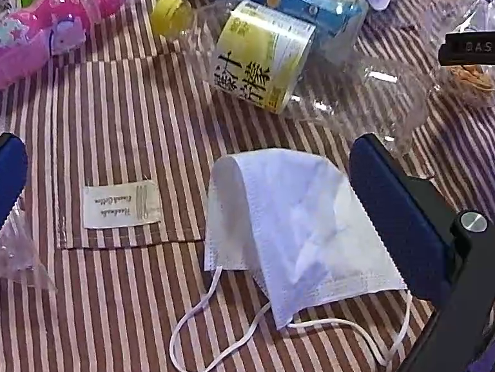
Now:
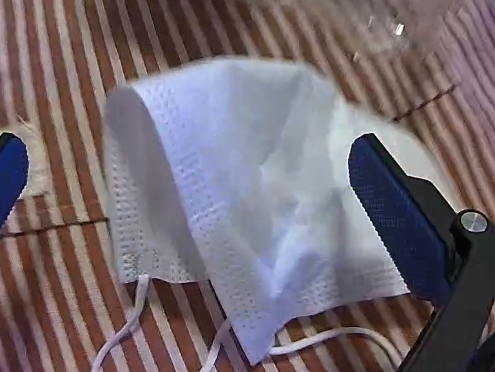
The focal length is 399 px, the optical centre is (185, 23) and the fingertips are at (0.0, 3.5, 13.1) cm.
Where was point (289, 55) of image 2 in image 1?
[316, 151]
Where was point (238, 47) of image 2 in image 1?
[284, 144]
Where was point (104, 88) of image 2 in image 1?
[200, 164]
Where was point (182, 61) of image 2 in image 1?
[249, 149]
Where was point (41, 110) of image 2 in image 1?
[159, 173]
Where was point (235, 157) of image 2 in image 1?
[279, 201]
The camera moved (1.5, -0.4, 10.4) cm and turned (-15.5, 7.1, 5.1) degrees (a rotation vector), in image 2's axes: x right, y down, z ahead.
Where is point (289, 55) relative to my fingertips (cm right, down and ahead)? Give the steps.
In image 1: (316, 151)
Lens distortion: too large to triangulate
Depth ≈ 16.6 cm
Right of the camera = (x - centre x) × depth / focal length = (289 - 185) × 16.6 / 399 = 4.3 cm
Down from the camera = (y - centre y) × depth / focal length = (55 - 23) × 16.6 / 399 = 1.3 cm
From the fingertips = (right, down, depth) - fingertips = (4.3, 1.3, 16.6) - (0.0, 3.5, 13.1) = (4.3, -2.2, 3.5) cm
Would the fingertips close on that exact spot? no
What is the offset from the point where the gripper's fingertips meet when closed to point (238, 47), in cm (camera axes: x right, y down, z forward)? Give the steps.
In image 1: (284, 144)
Lens distortion: too large to triangulate
Depth ≈ 16.7 cm
Right of the camera = (x - centre x) × depth / focal length = (238 - 185) × 16.7 / 399 = 2.2 cm
Down from the camera = (y - centre y) × depth / focal length = (47 - 23) × 16.7 / 399 = 1.0 cm
From the fingertips = (right, down, depth) - fingertips = (2.2, 1.0, 16.7) - (0.0, 3.5, 13.1) = (2.2, -2.5, 3.6) cm
Would the fingertips close on that exact spot? no
